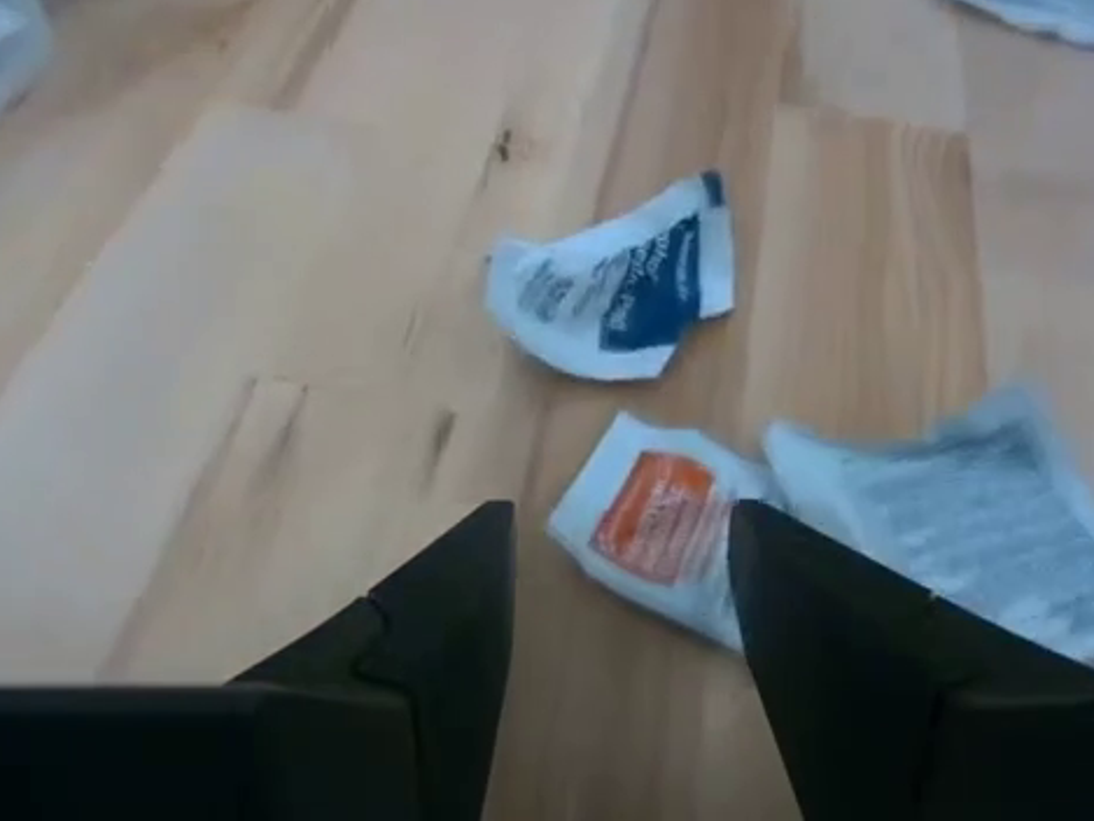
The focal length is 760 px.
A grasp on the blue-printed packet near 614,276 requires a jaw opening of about 4.5 cm.
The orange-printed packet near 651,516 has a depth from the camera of 12.1 cm.
